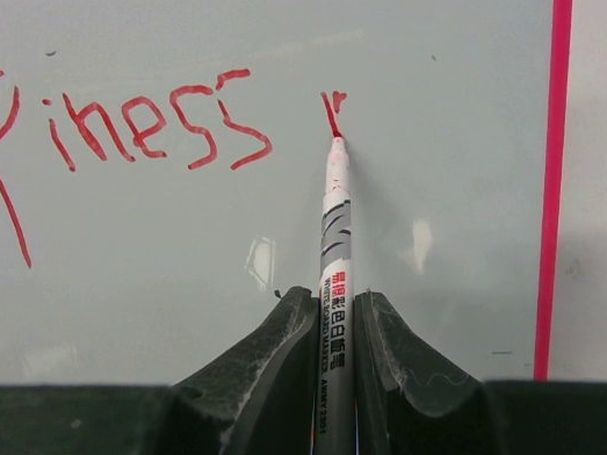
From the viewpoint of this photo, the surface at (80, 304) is 0.23 metres away.
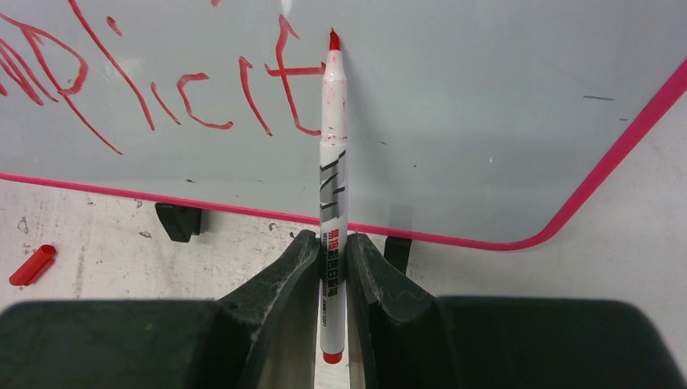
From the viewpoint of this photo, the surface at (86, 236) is 0.27 metres away.
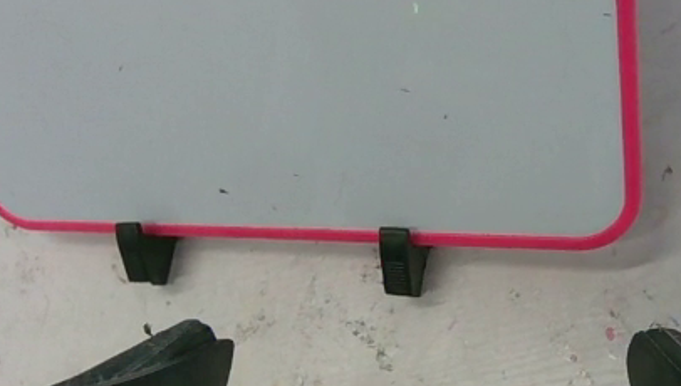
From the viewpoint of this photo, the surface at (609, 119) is 0.25 metres away.
